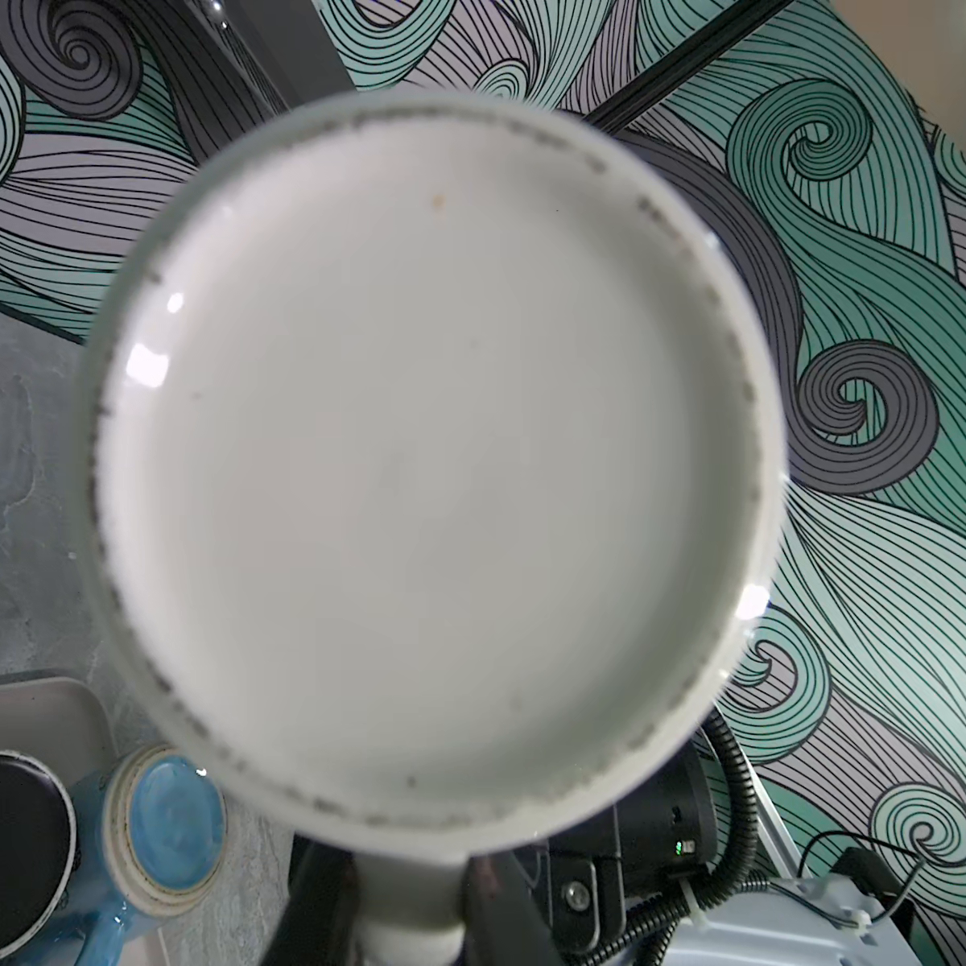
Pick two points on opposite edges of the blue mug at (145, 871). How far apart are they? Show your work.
Actual size ≈ 6.7 cm
Edge pixels: (78, 850), (205, 891)
Size in the image = sqrt((205 - 78)^2 + (891 - 850)^2) = 133 px
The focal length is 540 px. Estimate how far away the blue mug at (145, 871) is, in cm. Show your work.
Depth = focal length * actual size / size in the image = 540 * 6.7 / 133 = 27.2 cm
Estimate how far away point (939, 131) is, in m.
0.584
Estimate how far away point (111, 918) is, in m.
0.263
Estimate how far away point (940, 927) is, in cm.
57.9
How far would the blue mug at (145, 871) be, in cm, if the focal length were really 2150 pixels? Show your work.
Depth = focal length * actual size / size in the image = 2150 * 6.7 / 133 = 108.3 cm
